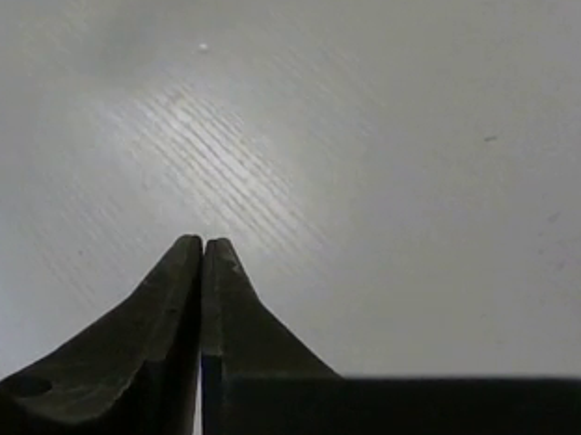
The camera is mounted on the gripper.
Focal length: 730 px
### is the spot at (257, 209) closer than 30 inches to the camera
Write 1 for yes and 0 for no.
1

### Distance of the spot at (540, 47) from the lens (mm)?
Approximately 367 millimetres.

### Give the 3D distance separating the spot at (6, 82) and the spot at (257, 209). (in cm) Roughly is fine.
~16 centimetres

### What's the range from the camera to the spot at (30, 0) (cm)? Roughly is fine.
I'd estimate 40 centimetres.

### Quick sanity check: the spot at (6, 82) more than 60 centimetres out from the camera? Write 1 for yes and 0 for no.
0

